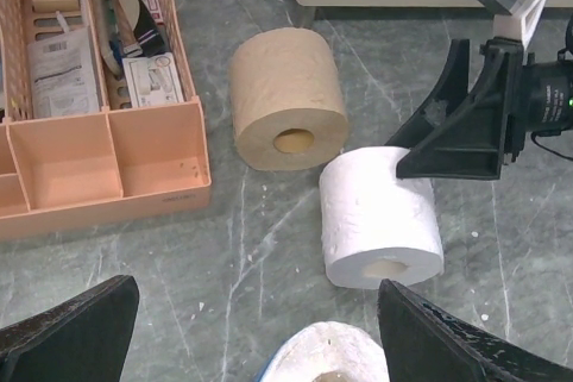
Moving the white roll at pixel (379,218) toward the tan roll at pixel (290,119): is that a move to the left or to the right in this view? Answer: Left
With respect to the tan roll at pixel (290,119), does the white roll at pixel (379,218) appear down or up in the frame? Answer: Down
Quick check: if the gripper pushes 5 inches straight ahead, do the fingertips go beyond the tan roll at pixel (290,119)? Write 1 for yes and 0 for no. Answer: 0
